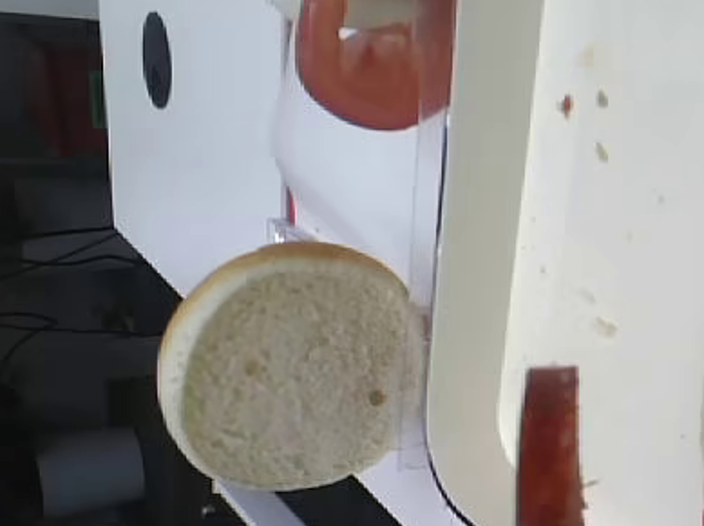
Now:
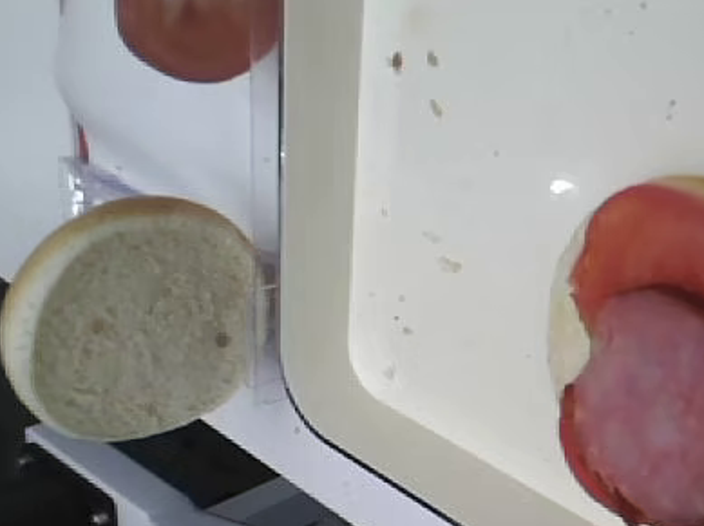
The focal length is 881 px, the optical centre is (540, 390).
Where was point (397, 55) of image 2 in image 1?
[567, 98]
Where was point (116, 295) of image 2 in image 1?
[271, 340]
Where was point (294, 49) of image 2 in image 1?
[462, 92]
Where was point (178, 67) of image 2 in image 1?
[353, 113]
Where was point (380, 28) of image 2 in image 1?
[553, 70]
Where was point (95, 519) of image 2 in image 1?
out of view
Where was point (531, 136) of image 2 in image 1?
[701, 178]
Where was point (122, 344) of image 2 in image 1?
[273, 391]
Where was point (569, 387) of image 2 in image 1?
out of view
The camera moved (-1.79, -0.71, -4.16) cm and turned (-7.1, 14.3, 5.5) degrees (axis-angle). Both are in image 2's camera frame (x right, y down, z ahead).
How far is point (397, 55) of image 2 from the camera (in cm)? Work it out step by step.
In image 1: (567, 98)
Lens distortion: small
With the camera's turn undone = (567, 98) rotated by (7.1, -14.3, -5.5) degrees = (303, -30)
Shift in x = 303 - 397 = -94 px
Pixels from centre = 303 - 540 = -237 px
Depth = (focal length * move right - pixels from centre * move ahead) / shift = (881 * (-1.79) - (-237) * (-4.16)) / (-94) = (-1576.99 - 985.92) / (-94) = -2562.91 / (-94) = 27.3 cm
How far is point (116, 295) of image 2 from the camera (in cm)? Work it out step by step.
In image 1: (271, 340)
Lens distortion: small
With the camera's turn undone = (271, 340) rotated by (7.1, -14.3, -5.5) degrees = (-11, 257)
Shift in x = -11 - 116 = -127 px
Pixels from centre = -11 - 540 = -551 px
Depth = (focal length * move right - pixels from centre * move ahead) / shift = (881 * (-1.79) - (-551) * (-4.16)) / (-127) = (-1576.99 - 2292.16) / (-127) = -3869.15 / (-127) = 30.5 cm
